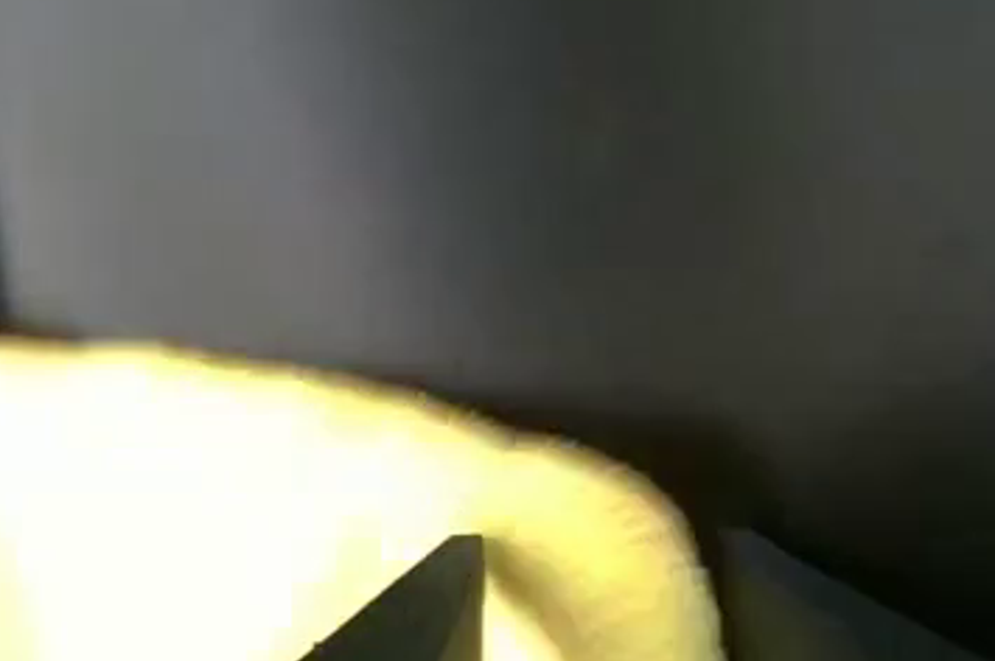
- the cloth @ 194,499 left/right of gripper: Left.
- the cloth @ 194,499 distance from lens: 6.6 in.
